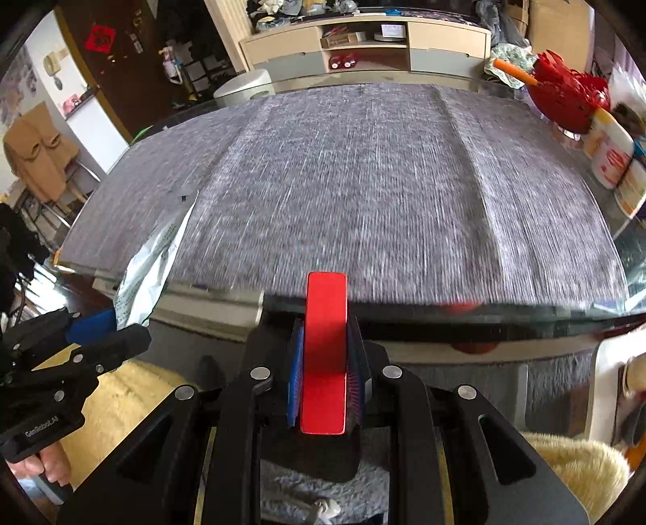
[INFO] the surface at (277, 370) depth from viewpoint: 0.083 metres
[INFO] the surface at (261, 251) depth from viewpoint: 0.211 metres
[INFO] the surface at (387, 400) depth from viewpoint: 0.070 metres
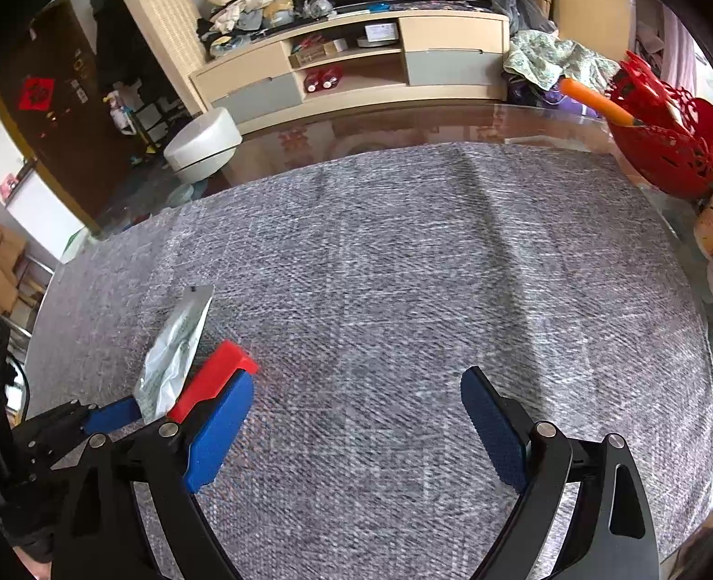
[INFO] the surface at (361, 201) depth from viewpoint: 0.218 metres
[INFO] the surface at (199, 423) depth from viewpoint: 0.071 metres
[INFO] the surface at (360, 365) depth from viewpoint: 0.154 metres
